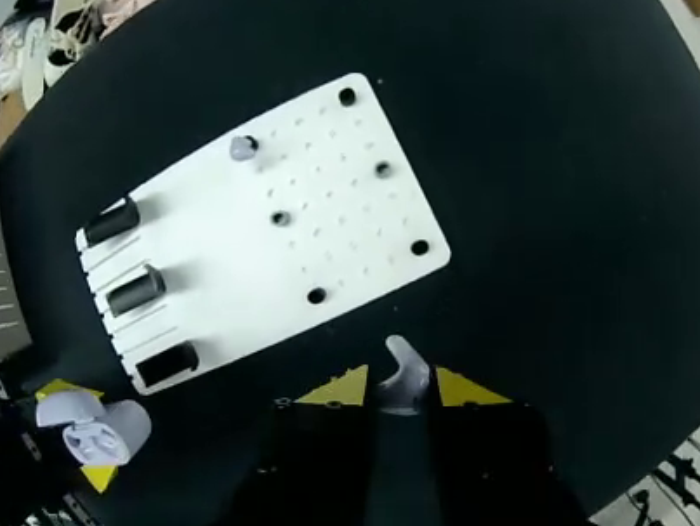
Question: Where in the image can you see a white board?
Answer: <343, 231>

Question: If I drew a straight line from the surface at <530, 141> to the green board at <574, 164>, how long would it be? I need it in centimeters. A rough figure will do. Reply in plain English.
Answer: I can't tell, because I don't see any green board.

